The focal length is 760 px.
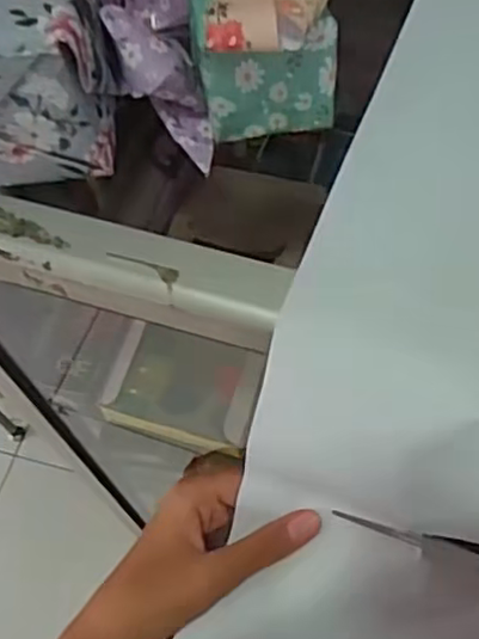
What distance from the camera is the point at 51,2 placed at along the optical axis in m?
0.314

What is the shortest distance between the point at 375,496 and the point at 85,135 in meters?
0.199

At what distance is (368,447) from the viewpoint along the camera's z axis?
0.320 meters

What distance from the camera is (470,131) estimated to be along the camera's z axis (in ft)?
1.210

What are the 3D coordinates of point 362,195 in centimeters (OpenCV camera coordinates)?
(5.7, -5.5, 35.5)

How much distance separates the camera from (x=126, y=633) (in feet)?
1.080

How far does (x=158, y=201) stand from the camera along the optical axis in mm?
653

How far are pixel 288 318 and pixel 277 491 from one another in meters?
0.078

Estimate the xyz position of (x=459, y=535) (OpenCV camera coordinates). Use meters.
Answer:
(0.094, 0.093, 0.312)

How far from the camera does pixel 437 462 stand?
1.036 feet

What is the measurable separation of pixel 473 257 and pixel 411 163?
2.22 inches

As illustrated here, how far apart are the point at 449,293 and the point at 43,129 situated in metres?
0.187

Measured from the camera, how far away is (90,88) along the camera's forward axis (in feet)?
1.073

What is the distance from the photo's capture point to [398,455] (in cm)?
31.8

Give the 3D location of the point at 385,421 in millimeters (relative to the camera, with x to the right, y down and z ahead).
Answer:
(63, 44, 320)

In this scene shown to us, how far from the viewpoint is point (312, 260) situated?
33.7 cm
